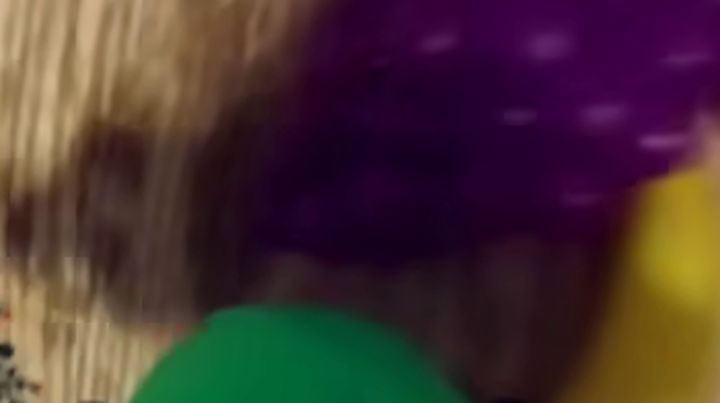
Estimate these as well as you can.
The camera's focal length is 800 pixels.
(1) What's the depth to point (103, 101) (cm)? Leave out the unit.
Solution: 18.7
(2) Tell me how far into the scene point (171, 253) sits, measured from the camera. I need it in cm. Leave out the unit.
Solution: 19.8
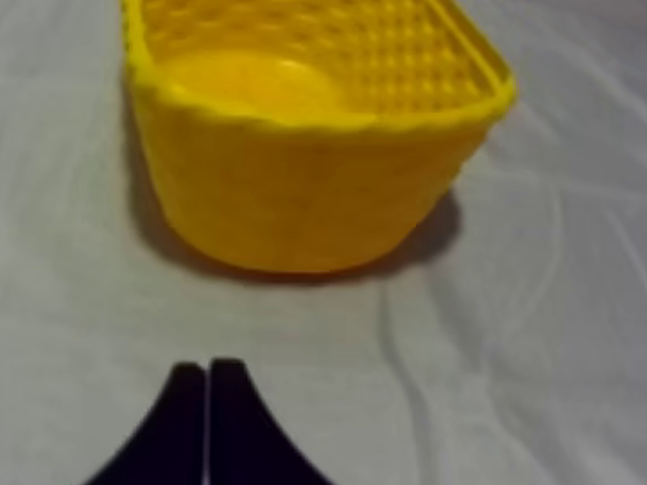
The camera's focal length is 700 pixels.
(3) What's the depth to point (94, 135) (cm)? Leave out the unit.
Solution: 38.8
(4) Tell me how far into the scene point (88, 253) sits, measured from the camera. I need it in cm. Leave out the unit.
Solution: 32.9
